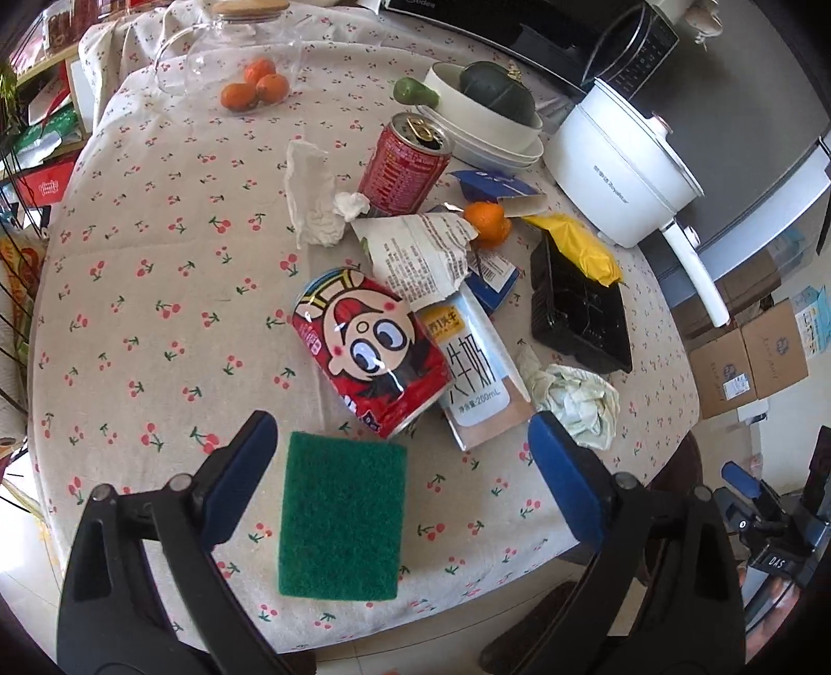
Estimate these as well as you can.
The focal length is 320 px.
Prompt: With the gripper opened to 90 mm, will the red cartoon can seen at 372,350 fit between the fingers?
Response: Yes.

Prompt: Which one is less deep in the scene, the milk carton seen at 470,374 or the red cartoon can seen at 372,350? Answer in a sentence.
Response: Measured from the camera, the closer of the milk carton seen at 470,374 and the red cartoon can seen at 372,350 is the red cartoon can.

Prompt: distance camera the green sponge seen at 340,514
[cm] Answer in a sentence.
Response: From where the picture was taken, the green sponge seen at 340,514 is about 13.1 cm away.

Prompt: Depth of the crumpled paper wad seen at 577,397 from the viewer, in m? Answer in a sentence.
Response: From the lens, the crumpled paper wad seen at 577,397 is about 0.170 m away.

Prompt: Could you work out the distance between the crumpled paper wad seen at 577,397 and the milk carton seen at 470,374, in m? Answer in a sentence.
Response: The crumpled paper wad seen at 577,397 and the milk carton seen at 470,374 sit about 0.070 m from each other.

